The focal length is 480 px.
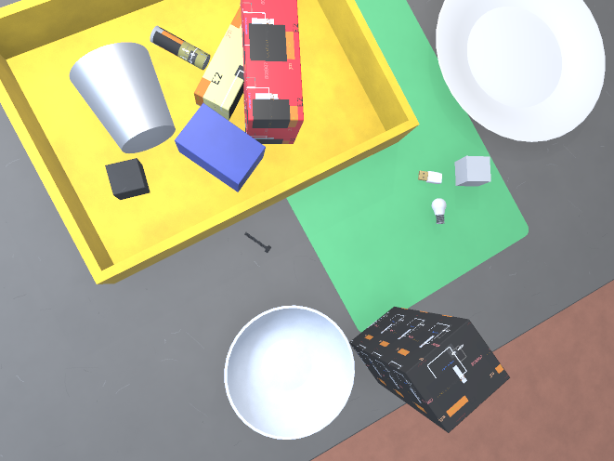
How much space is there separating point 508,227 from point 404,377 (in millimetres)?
331

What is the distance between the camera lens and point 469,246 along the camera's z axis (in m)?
0.64

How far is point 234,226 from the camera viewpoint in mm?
596

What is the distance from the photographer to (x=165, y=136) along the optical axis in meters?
0.56

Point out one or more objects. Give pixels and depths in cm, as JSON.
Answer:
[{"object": "battery", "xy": [179, 47], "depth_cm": 58.3}, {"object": "plate", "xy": [520, 51], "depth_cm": 67.9}, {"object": "cube", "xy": [473, 171], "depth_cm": 61.6}, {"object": "cup", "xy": [124, 95], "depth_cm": 50.7}]

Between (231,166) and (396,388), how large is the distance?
30.5cm

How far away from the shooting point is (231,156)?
0.55 meters

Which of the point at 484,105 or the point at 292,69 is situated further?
the point at 484,105

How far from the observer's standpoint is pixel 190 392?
0.57 m

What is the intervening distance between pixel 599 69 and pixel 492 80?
0.16 meters

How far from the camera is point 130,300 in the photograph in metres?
0.57

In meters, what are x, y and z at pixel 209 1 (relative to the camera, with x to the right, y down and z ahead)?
(-0.124, -0.293, 0.616)

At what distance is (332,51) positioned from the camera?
2.082ft

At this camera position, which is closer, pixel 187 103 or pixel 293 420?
pixel 293 420

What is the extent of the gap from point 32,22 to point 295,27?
287 mm

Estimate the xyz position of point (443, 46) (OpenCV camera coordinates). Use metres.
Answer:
(0.186, -0.251, 0.644)

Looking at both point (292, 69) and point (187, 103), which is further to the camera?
point (187, 103)

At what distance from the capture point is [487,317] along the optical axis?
25.01 inches
